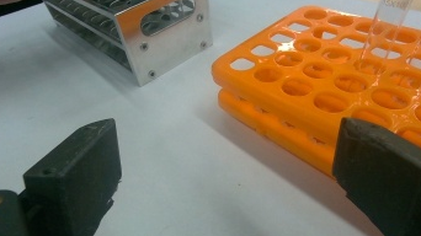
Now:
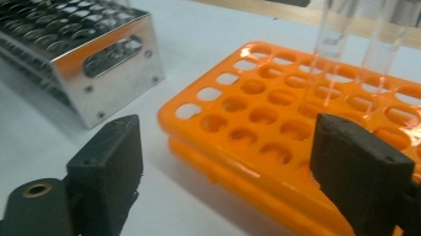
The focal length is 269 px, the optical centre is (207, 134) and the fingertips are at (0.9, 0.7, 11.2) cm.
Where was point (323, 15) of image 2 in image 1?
out of view
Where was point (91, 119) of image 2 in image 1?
[143, 77]
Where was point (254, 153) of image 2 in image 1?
[308, 100]
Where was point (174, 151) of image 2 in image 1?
[222, 104]
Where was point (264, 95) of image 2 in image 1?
[318, 52]
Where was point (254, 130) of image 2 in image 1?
[309, 81]
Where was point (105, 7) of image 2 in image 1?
out of view
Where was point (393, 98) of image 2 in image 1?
out of view
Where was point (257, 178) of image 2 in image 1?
[311, 123]
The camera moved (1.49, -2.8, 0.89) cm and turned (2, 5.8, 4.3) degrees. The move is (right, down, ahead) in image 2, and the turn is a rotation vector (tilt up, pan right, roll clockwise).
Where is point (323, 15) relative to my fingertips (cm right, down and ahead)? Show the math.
Same point in image 1: out of view, so can't triangulate
Depth ≈ 13.5 cm
Right of the camera ≈ 5.9 cm
Down from the camera ≈ -6.1 cm
From the fingertips = (right, down, depth) - fingertips = (5.9, -6.1, 13.5) - (0.9, 0.7, 11.2) = (5.0, -6.8, 2.3) cm
Between the fingers? no
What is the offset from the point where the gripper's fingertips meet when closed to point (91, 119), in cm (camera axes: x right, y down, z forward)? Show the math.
Same point in image 1: (143, 77)
Lens distortion: small
With the camera's turn undone = (143, 77) rotated by (-2, -5.8, -4.3) degrees = (110, 91)
Parallax in y = 91 - 119 = -28 px
Pixels from centre = 91 - 134 = -43 px
Depth = (focal length * move down - pixels from centre * move ahead) / parallax = (269 * (-2.8) - (-43) * 0.89) / (-28) = (-753.2 - (-38.27)) / (-28) = -714.93 / (-28) = 25.5 cm
Right of the camera = (x - centre x) * depth / focal length = (91 - 207) * 25.5 / 269 = -11.0 cm
Down from the camera = (y - centre y) * depth / focal length = (119 - 134) * 25.5 / 269 = -1.4 cm
From the fingertips = (right, down, depth) - fingertips = (-11.0, -1.4, 25.5) - (0.9, 0.7, 11.2) = (-11.9, -2.1, 14.3) cm
Between the fingers? no
